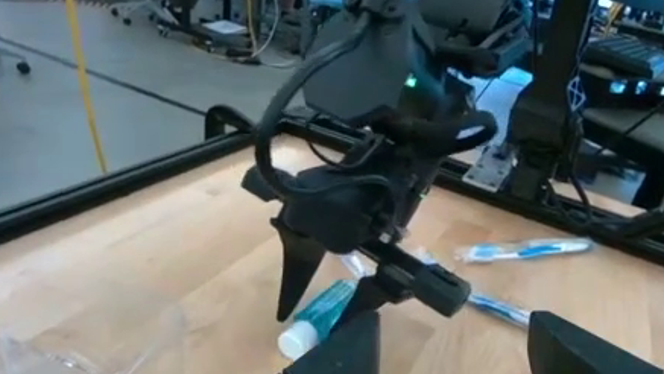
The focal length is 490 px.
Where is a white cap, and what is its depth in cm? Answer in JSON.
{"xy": [300, 338], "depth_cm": 35.6}
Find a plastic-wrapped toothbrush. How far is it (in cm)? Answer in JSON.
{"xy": [485, 253], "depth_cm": 54.1}
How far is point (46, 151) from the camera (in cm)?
223.6
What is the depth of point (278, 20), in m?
4.44
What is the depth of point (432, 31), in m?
0.31
